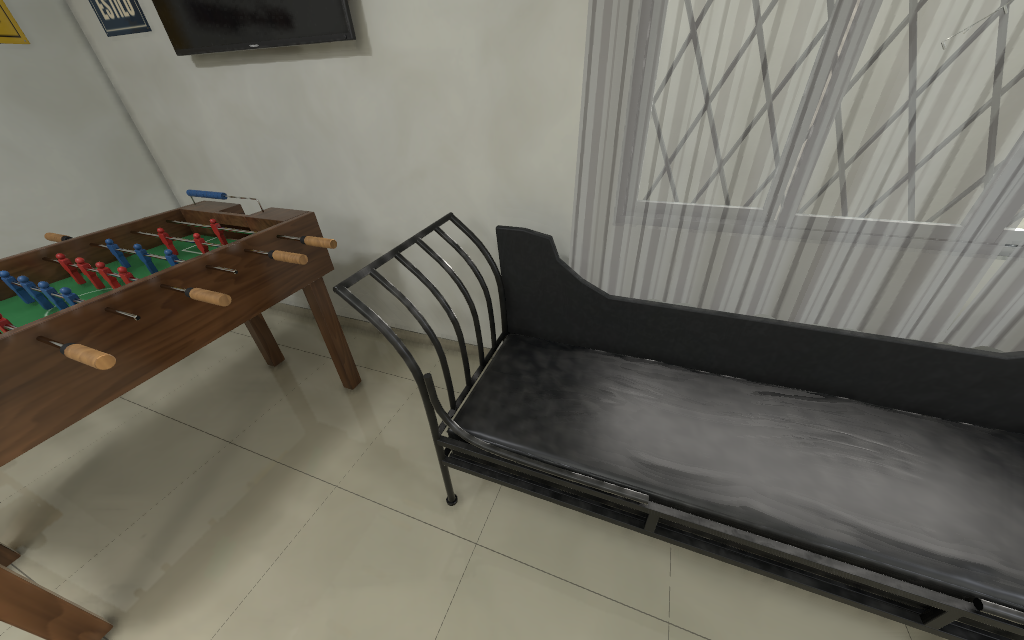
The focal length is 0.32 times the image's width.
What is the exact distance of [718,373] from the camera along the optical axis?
1295 millimetres

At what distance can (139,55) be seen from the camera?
171.9 cm

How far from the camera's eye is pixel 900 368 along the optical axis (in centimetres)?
106.7

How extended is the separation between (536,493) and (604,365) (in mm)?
494

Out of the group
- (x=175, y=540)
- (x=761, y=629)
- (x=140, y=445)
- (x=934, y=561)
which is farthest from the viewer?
(x=140, y=445)

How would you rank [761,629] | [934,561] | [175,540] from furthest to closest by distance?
[175,540] > [761,629] > [934,561]

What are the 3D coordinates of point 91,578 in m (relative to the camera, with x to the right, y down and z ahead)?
(-1.352, 0.831, 1.161)

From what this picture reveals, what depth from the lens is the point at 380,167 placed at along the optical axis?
157.4cm

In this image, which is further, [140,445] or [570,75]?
[140,445]

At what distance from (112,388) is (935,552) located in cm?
197.4

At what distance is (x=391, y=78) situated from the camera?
134.7 cm

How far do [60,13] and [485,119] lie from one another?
217.7 centimetres

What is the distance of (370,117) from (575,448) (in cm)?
147.1

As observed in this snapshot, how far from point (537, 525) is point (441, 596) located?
1.181 ft

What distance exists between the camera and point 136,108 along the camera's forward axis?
1.92m

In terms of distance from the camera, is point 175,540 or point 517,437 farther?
point 175,540

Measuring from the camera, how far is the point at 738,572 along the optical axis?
110.3cm

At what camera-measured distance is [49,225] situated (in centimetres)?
177.3

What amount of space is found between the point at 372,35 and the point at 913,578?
6.970 feet

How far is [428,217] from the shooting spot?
1625 mm

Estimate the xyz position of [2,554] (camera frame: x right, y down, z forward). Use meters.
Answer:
(-1.671, 0.769, 1.184)

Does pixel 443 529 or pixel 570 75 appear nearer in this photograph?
pixel 570 75

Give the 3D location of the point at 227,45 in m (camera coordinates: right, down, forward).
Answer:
(-1.135, -1.095, 1.440)
